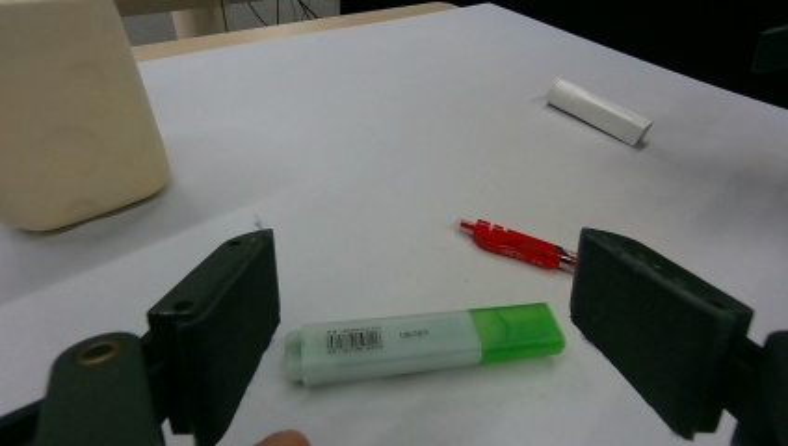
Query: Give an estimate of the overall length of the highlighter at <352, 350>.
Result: 12.1 centimetres
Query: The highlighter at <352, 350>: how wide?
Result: 2.4 centimetres
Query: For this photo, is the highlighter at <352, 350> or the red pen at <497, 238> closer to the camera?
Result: the highlighter
